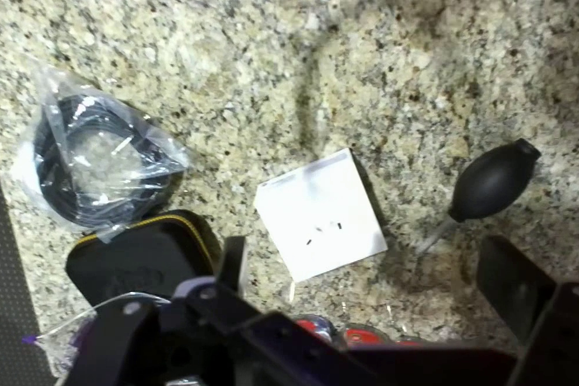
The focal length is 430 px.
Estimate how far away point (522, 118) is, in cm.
40.9
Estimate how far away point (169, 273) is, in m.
0.43
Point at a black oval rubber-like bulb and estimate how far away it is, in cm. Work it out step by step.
Location: (494, 180)
Edge pixels: (472, 161), (512, 201)
Size in the image = √((512 − 472)² + (201 − 161)²) = 57 px
Physical size ≈ 5.0 cm
Distance from the camera = focal length × physical size ÷ size in the image = 430 × 5.0 ÷ 57 = 37.7 cm
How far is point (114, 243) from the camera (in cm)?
42.1
